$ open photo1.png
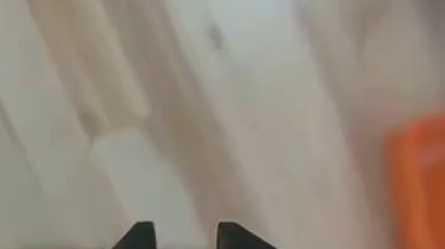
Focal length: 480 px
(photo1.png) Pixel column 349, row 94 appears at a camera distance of 326mm.
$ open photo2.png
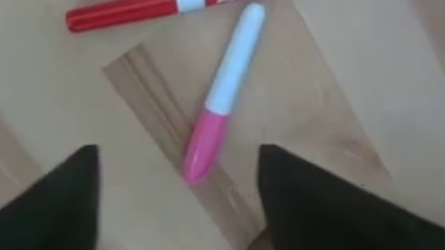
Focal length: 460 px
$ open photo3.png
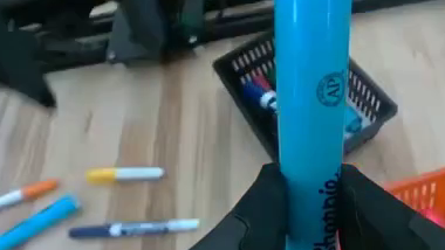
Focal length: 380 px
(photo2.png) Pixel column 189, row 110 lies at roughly 217mm from the camera.
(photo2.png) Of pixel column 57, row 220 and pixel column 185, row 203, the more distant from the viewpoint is pixel column 185, row 203.
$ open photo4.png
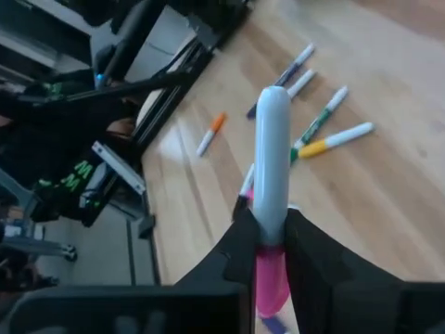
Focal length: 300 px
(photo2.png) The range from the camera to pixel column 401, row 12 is 216mm.
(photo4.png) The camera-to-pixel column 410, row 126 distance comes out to 273mm.
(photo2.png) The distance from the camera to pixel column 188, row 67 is 208mm.
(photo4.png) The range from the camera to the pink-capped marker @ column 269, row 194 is 91mm.
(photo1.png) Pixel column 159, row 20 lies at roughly 309mm from the camera.
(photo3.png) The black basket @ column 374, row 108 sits 325mm from the camera.
